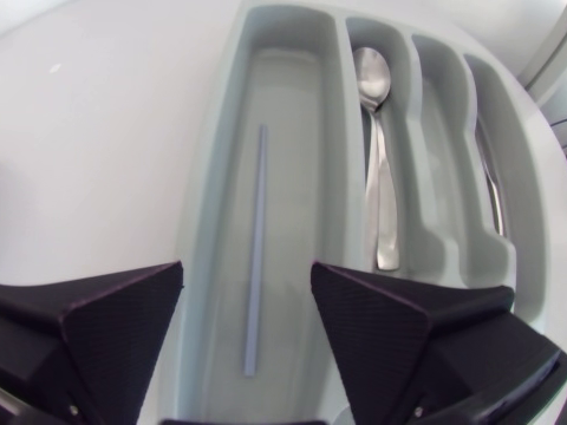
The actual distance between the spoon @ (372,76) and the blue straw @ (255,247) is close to 18 cm.
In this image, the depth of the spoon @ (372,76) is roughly 21 cm.
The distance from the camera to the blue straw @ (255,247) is 17 cm.
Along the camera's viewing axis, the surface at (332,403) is 11 cm out.
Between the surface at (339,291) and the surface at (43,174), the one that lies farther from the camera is the surface at (43,174).
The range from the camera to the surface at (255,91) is 21 cm.
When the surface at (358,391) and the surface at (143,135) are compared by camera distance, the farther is the surface at (143,135).
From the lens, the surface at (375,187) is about 19 cm away.
